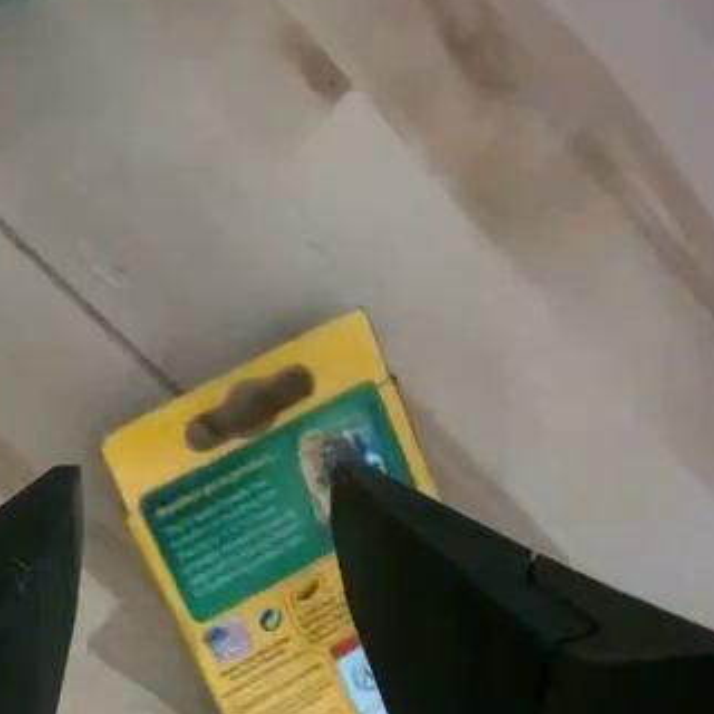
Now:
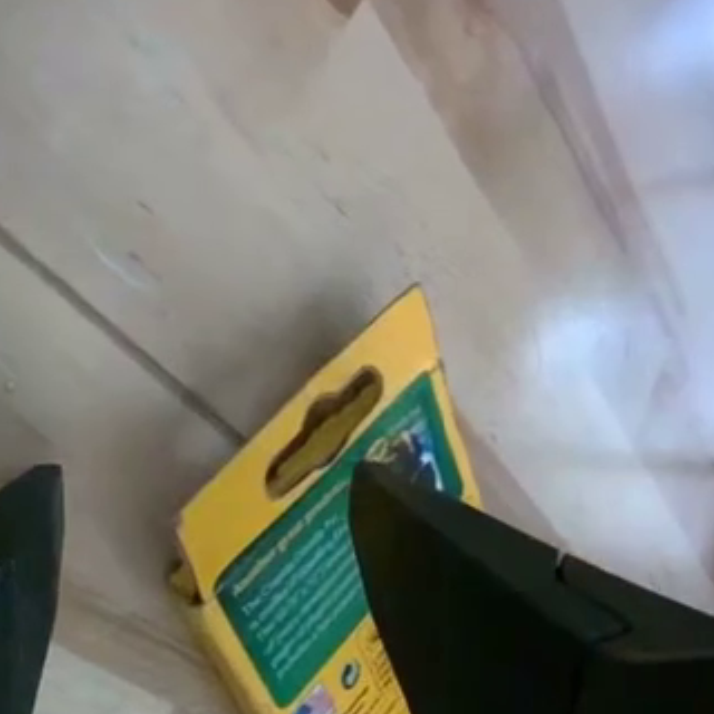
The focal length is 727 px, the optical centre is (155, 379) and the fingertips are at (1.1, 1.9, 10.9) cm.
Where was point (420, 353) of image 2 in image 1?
[363, 366]
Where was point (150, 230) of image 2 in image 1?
[135, 251]
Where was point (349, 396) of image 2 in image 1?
[276, 383]
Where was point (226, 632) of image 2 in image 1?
[149, 543]
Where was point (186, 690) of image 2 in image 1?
[124, 581]
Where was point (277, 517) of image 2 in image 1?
[198, 466]
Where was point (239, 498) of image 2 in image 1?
[160, 443]
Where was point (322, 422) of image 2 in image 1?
[246, 400]
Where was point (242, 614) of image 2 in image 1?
[163, 533]
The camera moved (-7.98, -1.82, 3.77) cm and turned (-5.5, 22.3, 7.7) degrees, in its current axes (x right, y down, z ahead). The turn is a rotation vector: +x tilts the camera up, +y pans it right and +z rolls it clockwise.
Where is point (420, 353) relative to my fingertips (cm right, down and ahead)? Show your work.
Match in image 1: (363, 366)
Lens distortion: small
Without the rotation = (363, 366) rotated by (5.5, -22.3, -7.7) degrees = (67, 288)
Disparity in x = 67 − 420 = -353 px
Pixels from centre = 67 − 155 = -88 px
Depth = (focal length × move right − pixels from centre × move ahead) ÷ disparity = (727 × (-7.98) − (-88) × 3.77) ÷ (-353) = (-5801.46 − (-331.76)) ÷ (-353) = -5469.7 ÷ (-353) = 15.5 cm
Right of the camera = (x − centre x) × depth ÷ focal length = (420 − 155) × 15.5 ÷ 727 = 5.6 cm
Down from the camera = (y − centre y) × depth ÷ focal length = (353 − 379) × 15.5 ÷ 727 = -0.6 cm
From the fingertips = (right, down, depth) − fingertips = (5.6, -0.6, 15.5) − (1.1, 1.9, 10.9) = (4.5, -2.5, 4.6) cm
Is that point where the fingertips would close? no
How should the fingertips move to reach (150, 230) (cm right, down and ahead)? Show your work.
Match in image 1: (135, 251)
Lens distortion: small
Without the rotation = (135, 251) rotated by (5.5, -22.3, -7.7) degrees = (-196, 185)
Disparity in x = -196 − 150 = -346 px
Pixels from centre = -196 − 155 = -351 px
Depth = (focal length × move right − pixels from centre × move ahead) ÷ disparity = (727 × (-7.98) − (-351) × 3.77) ÷ (-346) = (-5801.46 − (-1323.27)) ÷ (-346) = -4478.19 ÷ (-346) = 12.9 cm
Right of the camera = (x − centre x) × depth ÷ focal length = (150 − 155) × 12.9 ÷ 727 = -0.1 cm
Down from the camera = (y − centre y) × depth ÷ focal length = (230 − 379) × 12.9 ÷ 727 = -2.6 cm
From the fingertips = (right, down, depth) − fingertips = (-0.1, -2.6, 12.9) − (1.1, 1.9, 10.9) = (-1.2, -4.5, 2.0) cm
Is that point where the fingertips would close? no
